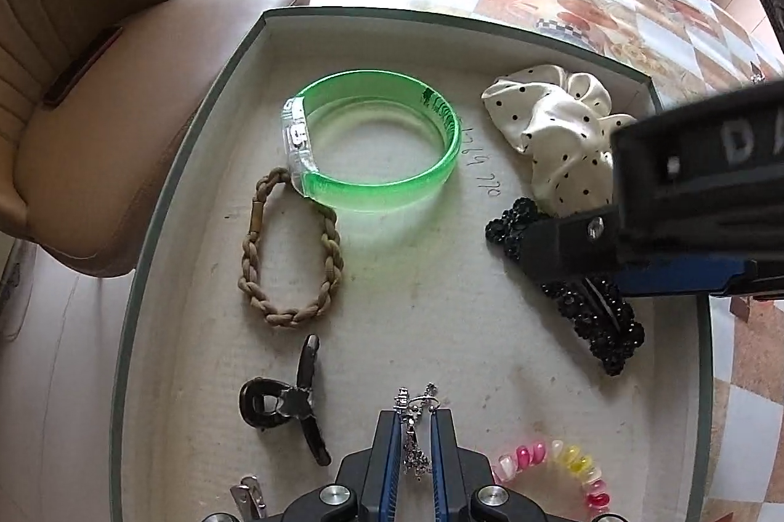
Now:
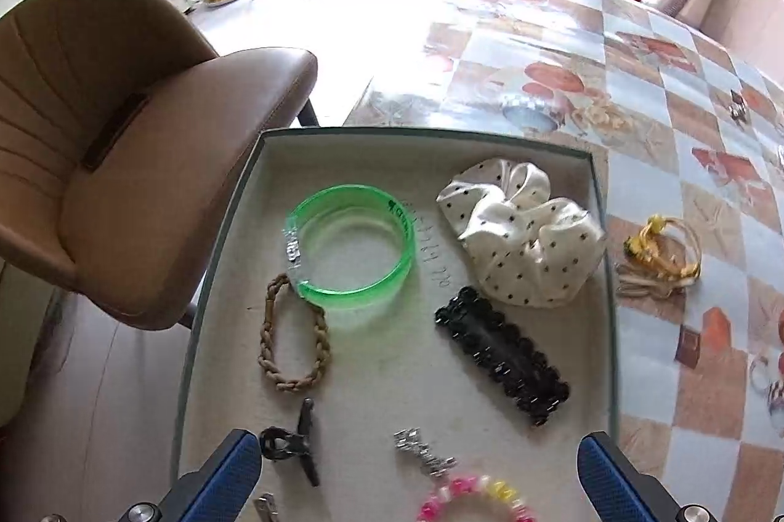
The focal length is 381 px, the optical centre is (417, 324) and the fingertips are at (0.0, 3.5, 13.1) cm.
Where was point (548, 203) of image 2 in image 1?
[612, 116]
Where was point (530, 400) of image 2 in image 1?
[605, 343]
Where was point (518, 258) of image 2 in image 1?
[588, 169]
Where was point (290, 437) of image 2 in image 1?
[287, 393]
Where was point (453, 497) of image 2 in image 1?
[517, 471]
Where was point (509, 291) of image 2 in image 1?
[574, 207]
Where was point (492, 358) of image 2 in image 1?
[562, 286]
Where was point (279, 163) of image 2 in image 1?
[280, 48]
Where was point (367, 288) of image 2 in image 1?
[398, 183]
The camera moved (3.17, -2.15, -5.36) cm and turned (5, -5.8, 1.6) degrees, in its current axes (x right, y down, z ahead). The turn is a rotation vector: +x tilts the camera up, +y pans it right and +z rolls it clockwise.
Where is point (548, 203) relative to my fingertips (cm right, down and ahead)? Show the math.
In image 1: (612, 116)
Lens distortion: too large to triangulate
Estimated depth: about 19.3 cm
Right of the camera: about 7.2 cm
Down from the camera: about -6.7 cm
Offset = (right, down, depth) - fingertips = (7.2, -6.7, 19.3) - (0.0, 3.5, 13.1) = (7.2, -10.2, 6.2) cm
Between the fingers? no
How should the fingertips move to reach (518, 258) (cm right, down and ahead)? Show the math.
In image 1: (588, 169)
Lens distortion: too large to triangulate
Estimated depth: about 18.2 cm
Right of the camera: about 5.0 cm
Down from the camera: about -3.3 cm
Offset = (right, down, depth) - fingertips = (5.0, -3.3, 18.2) - (0.0, 3.5, 13.1) = (5.0, -6.8, 5.1) cm
Between the fingers? no
